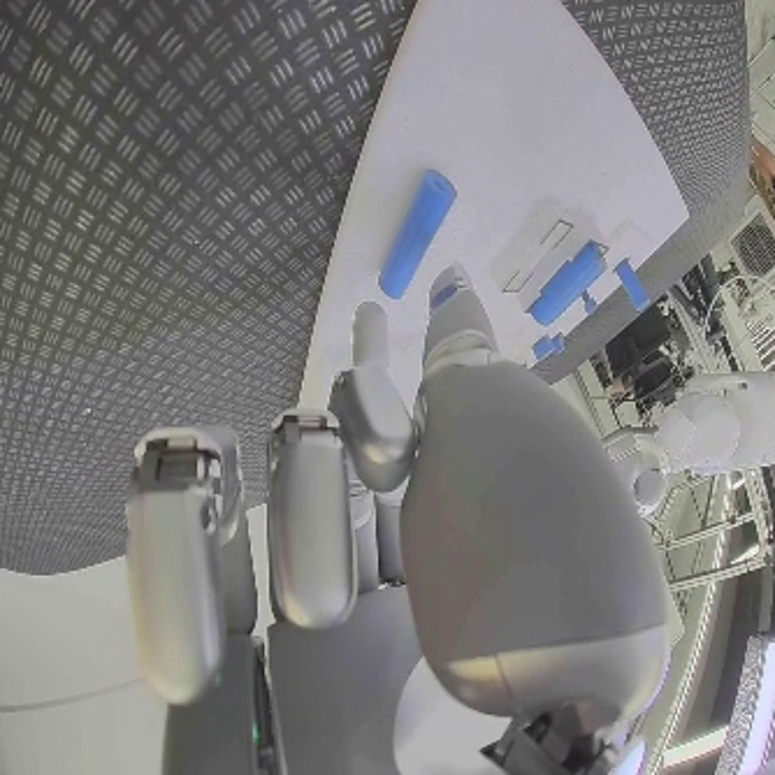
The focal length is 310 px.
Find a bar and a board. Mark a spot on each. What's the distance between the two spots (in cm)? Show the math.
Bar: pixel (418, 233), depth ≈ 12.4 cm
Board: pixel (474, 100), depth ≈ 9.7 cm
Difference across the image ≈ 4.1 cm
Depth difference = 12.4 - 9.7 = 2.7 cm
Straight-line distance = sqrt(difference across the image^2 + depth difference^2) = sqrt(4.1^2 + 2.7^2) = 4.9 cm
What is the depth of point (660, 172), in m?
0.18
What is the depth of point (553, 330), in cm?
34.3
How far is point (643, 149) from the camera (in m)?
0.15
